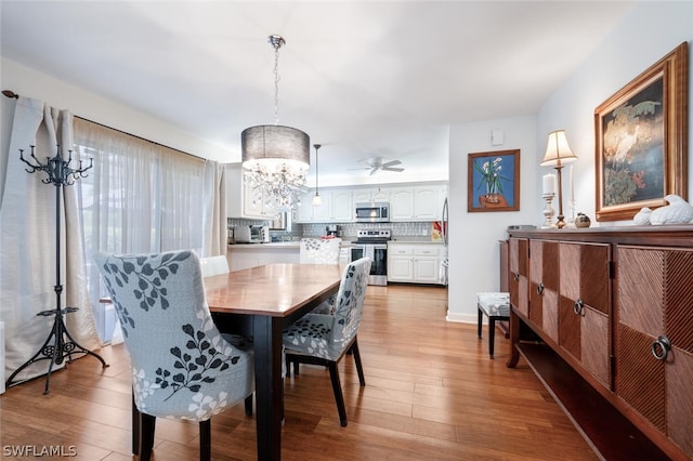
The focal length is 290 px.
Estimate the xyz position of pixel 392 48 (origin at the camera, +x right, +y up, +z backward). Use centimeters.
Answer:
(31, 124, -195)

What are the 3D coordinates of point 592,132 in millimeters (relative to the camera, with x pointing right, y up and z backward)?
(1758, 699, -2043)

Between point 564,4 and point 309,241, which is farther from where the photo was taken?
point 309,241

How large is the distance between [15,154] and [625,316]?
365cm

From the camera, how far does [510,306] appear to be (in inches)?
91.4

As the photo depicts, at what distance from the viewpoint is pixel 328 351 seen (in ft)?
5.28

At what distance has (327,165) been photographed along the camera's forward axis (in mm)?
5301

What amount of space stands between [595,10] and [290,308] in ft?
7.70

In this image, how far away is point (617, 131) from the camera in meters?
1.73

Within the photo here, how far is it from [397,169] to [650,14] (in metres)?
3.25

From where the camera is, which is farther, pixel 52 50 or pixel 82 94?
pixel 82 94

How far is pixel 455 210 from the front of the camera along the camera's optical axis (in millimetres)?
3461

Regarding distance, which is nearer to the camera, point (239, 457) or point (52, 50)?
point (239, 457)

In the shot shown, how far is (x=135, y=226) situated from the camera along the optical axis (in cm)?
300

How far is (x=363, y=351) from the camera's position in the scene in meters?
2.62

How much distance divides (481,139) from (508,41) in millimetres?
1533

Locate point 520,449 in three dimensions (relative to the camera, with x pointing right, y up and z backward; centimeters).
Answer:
(86, -108, -142)

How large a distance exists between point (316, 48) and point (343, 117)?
3.91 feet

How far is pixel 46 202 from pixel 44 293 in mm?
716

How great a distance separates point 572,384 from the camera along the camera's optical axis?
5.50 ft

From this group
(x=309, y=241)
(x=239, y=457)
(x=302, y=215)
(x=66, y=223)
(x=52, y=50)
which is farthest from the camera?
(x=302, y=215)

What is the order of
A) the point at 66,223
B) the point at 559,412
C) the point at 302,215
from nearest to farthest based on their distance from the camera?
the point at 559,412, the point at 66,223, the point at 302,215

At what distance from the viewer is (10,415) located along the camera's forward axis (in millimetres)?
1688
